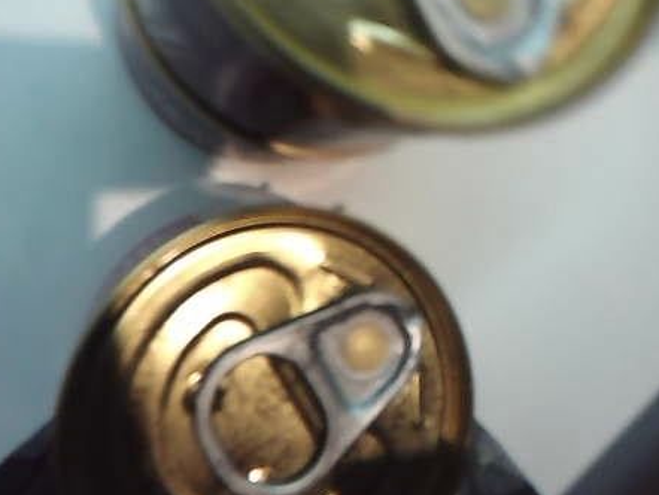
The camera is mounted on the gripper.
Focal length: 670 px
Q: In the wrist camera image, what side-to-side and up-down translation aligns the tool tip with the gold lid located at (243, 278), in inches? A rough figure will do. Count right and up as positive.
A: (0, 1)
